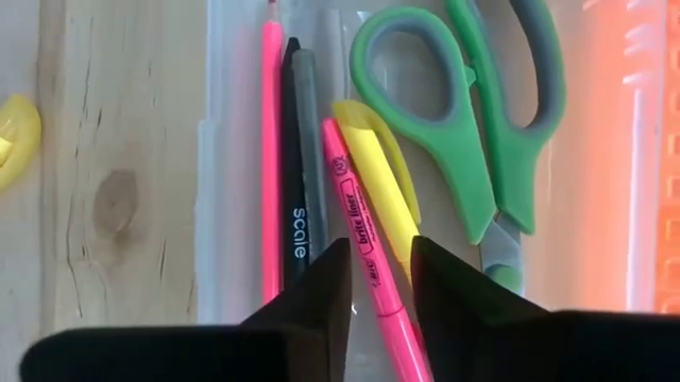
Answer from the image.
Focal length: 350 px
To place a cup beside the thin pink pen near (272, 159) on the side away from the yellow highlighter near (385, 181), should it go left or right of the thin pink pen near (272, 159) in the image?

Left.

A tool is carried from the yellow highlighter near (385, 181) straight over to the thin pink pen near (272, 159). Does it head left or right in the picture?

Left.

